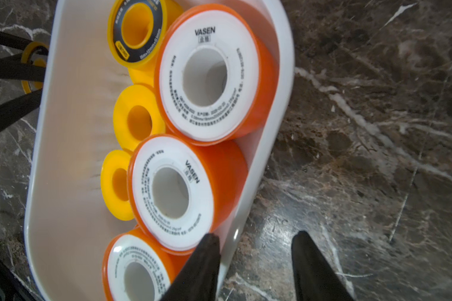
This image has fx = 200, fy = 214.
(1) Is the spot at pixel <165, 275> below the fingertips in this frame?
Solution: yes
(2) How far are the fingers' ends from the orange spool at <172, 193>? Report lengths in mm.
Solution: 68 mm
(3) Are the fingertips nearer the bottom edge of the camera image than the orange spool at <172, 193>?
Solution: yes
